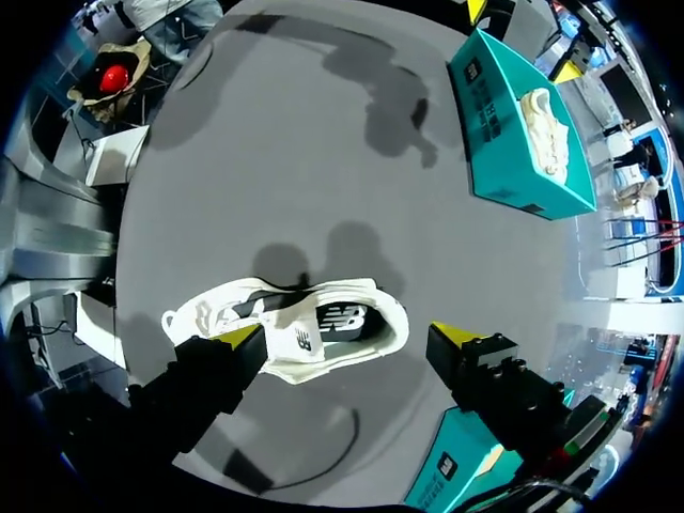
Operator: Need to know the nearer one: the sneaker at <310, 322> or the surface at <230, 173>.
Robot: the sneaker at <310, 322>
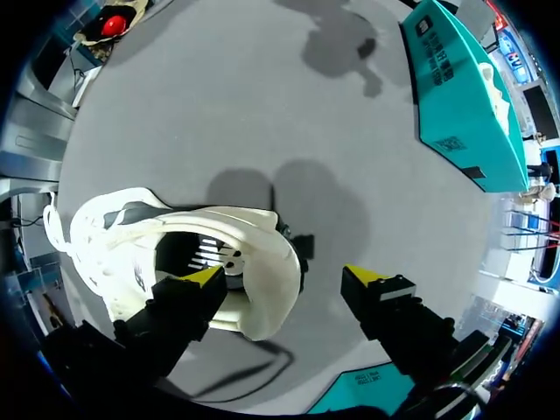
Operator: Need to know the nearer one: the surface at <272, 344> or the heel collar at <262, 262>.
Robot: the heel collar at <262, 262>
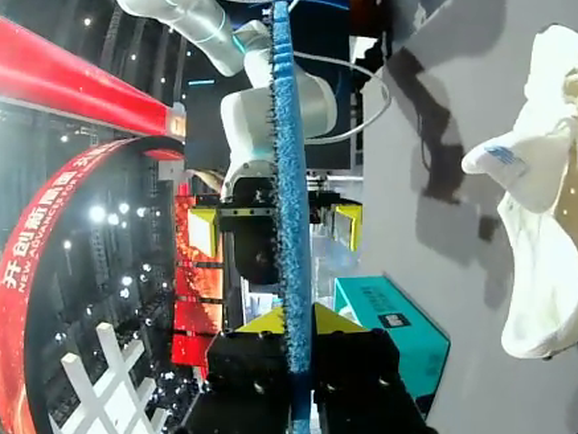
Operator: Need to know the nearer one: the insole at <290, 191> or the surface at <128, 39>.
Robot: the insole at <290, 191>
